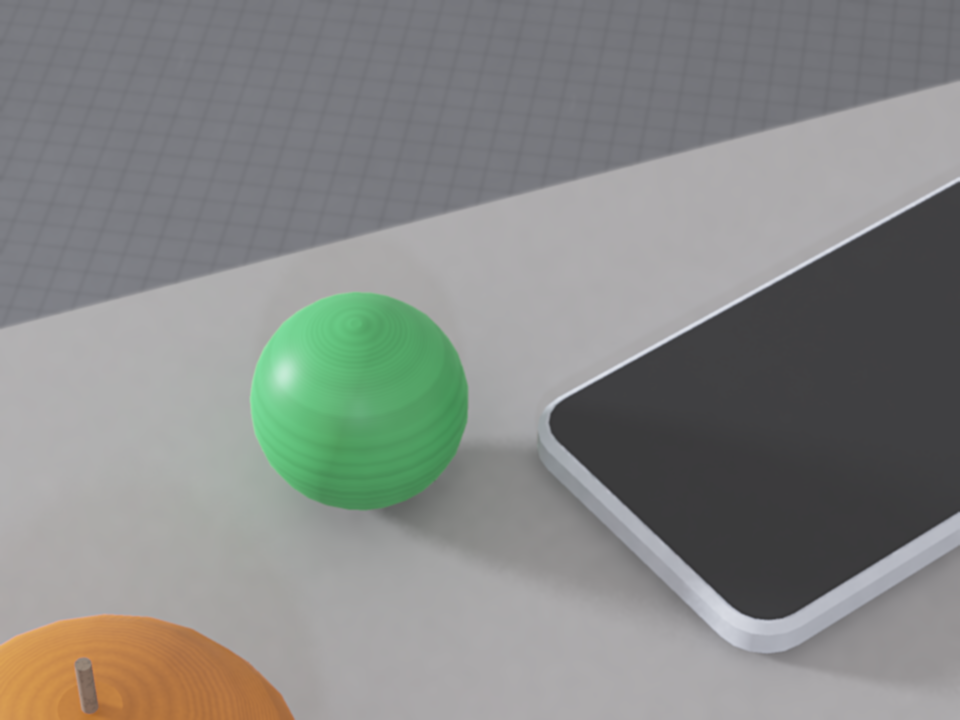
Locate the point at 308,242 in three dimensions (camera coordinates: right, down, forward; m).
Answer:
(-0.125, -0.086, 2.125)

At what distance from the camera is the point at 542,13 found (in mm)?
2310

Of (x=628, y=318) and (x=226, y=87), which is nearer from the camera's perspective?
(x=628, y=318)

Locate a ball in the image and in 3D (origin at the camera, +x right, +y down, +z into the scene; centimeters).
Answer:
(359, 401), at (-2.1, 0.7, 51.2)

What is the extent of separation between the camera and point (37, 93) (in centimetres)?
224.5

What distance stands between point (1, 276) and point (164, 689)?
169.7 cm

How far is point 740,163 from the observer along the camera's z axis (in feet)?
1.994

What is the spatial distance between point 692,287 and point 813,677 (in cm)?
10.0

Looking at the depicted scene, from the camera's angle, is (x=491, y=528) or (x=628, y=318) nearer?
(x=491, y=528)

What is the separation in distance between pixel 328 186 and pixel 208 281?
5.213ft

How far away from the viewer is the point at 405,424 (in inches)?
20.28

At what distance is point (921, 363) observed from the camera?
21.85 inches

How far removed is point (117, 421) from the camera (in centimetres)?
55.7

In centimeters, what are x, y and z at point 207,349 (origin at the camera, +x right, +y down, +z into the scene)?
(-5.3, -0.2, 57.0)

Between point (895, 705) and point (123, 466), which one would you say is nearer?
point (895, 705)

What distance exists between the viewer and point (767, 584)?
51.7 cm

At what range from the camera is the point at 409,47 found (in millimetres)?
2281

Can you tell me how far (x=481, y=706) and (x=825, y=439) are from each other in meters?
0.085
